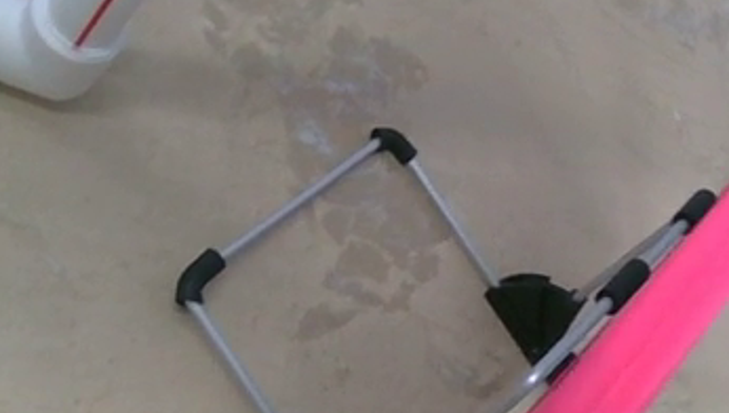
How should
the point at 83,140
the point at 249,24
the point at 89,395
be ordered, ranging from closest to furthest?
the point at 89,395
the point at 83,140
the point at 249,24

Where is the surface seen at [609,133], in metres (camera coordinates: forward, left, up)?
(0.565, -0.154, 0.045)

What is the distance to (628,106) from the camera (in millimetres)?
585

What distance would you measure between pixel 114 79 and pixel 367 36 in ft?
0.463

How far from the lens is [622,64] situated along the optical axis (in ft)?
1.951

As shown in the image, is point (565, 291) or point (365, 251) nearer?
point (365, 251)

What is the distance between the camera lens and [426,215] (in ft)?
1.504

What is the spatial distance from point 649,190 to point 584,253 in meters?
0.085

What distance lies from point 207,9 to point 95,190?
0.351ft

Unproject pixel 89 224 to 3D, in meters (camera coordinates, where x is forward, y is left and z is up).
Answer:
(0.359, 0.106, -0.008)

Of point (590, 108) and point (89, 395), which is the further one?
point (590, 108)

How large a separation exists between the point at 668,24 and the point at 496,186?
238mm

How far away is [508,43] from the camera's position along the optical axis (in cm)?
53.6

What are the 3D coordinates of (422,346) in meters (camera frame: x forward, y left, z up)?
(0.431, -0.028, -0.068)

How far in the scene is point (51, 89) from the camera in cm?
34.6

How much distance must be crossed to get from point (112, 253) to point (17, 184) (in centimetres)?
4.3

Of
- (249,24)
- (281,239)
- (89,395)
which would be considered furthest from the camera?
(249,24)

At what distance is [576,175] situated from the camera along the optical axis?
21.04 inches

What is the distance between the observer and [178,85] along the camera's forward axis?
402mm

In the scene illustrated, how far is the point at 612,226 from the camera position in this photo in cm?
54.0

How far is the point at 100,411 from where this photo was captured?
337 millimetres

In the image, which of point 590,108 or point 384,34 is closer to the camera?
point 384,34
